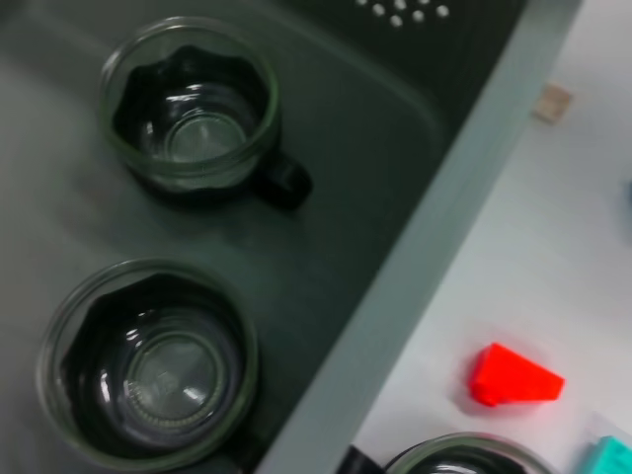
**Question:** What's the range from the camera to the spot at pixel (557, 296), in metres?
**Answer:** 0.275 m, roughly.

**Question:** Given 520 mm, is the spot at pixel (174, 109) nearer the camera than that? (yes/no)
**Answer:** yes

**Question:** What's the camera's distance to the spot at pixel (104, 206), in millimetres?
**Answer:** About 285 mm.

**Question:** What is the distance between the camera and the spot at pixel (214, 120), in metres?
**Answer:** It's about 0.294 m away.

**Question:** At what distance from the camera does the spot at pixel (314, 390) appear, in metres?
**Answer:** Depth: 0.102 m.

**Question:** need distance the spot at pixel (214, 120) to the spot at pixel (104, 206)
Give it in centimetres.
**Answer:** Around 6.7 cm.

